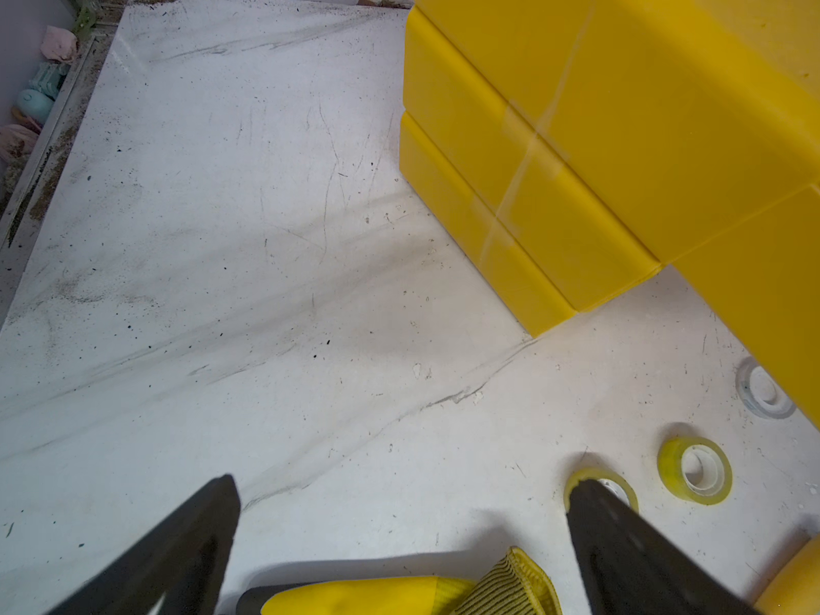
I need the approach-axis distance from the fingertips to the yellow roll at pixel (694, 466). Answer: Approx. 13.5 centimetres.
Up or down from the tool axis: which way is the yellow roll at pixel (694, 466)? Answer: Down.
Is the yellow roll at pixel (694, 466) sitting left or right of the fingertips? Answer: right
